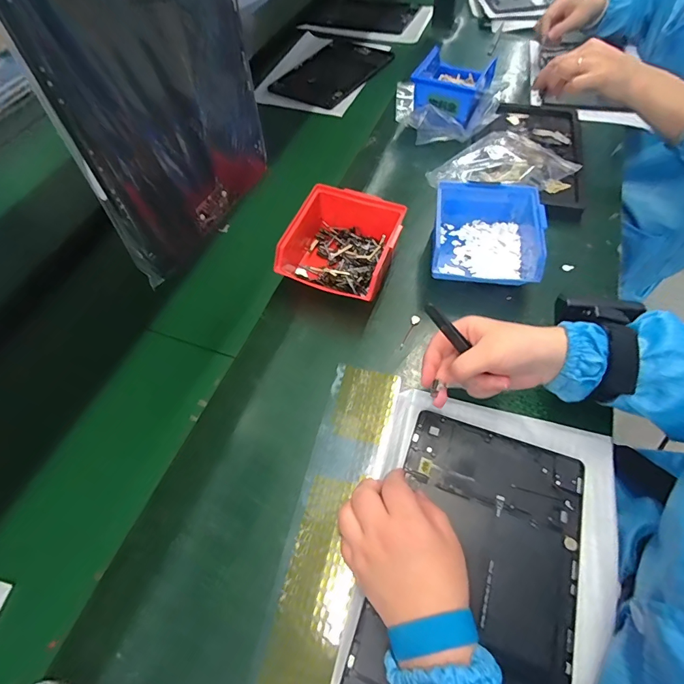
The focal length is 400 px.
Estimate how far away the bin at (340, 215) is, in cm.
49.4
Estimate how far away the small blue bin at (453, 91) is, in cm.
68.9
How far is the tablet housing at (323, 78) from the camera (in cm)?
80.7
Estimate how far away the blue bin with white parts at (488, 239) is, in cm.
50.1
